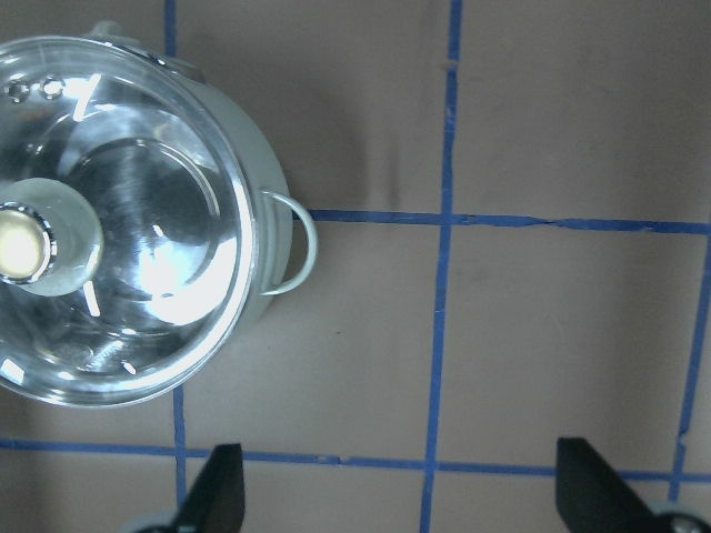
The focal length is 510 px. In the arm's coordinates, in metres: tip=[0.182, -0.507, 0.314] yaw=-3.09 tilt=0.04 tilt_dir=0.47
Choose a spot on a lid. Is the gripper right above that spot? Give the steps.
Lid: pixel (102, 122)
Spot straight below the gripper: (386, 292)
Offset right in the image ≈ -0.215 m
Offset up in the image ≈ 0.144 m
Image right, in the arm's axes = (cos(yaw), sin(yaw)) = (cos(-3.09), sin(-3.09)) = (-0.999, -0.052)
Image up, in the arm's axes = (-sin(yaw), cos(yaw)) = (0.052, -0.999)
Move = offset right * image right + offset up * image up = -0.215 * (-0.999, -0.052) + 0.144 * (0.052, -0.999) = (0.222, -0.133) m
New position = tip + move = (0.182, -0.507) + (0.222, -0.133) = (0.404, -0.640) m
Length of the move = sqrt(0.222^2 + (-0.133)^2) = 0.259 m
Lined up (within 0.02 m)? 0.259 >= 0.02, so no
